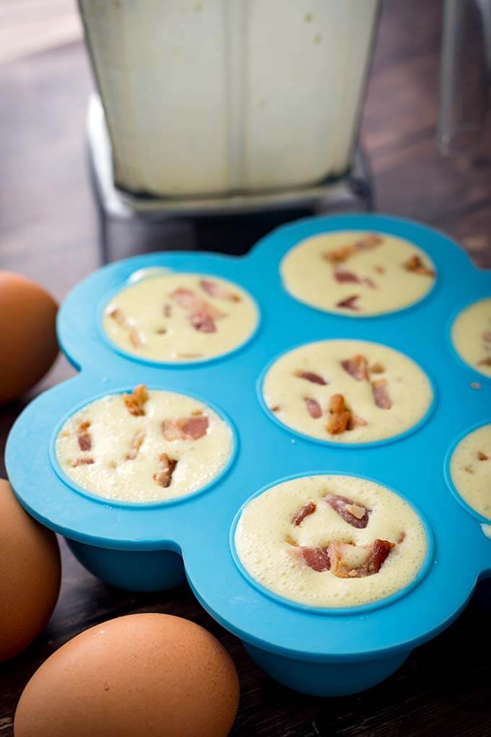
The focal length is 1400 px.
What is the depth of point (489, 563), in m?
0.378
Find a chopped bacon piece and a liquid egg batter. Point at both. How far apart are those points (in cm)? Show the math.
Chopped bacon piece: pixel (367, 563), depth ≈ 37.7 cm
Liquid egg batter: pixel (331, 540), depth ≈ 38.4 cm
Gap across the image ≈ 1.1 cm
Depth gap = 38.4 - 37.7 = 0.7 cm
Distance = sqrt(gap across the image^2 + depth gap^2) = sqrt(1.1^2 + 0.7^2) = 1.3 cm
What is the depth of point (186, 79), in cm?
49.3
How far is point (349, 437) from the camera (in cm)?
41.7
